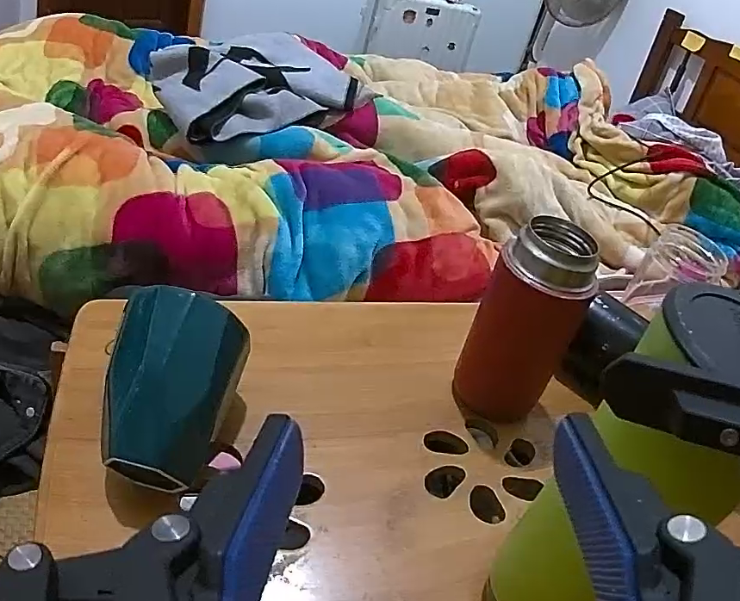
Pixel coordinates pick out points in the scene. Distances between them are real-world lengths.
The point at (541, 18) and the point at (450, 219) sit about 1745 millimetres from each other.
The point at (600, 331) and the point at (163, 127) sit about 701 millimetres from each other.
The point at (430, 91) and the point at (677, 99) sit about 990 millimetres from each other.
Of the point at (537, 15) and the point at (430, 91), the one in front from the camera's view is the point at (430, 91).
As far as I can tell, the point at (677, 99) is 1465 millimetres from the camera.
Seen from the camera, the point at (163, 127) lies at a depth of 759 millimetres.
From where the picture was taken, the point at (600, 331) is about 356 millimetres away.
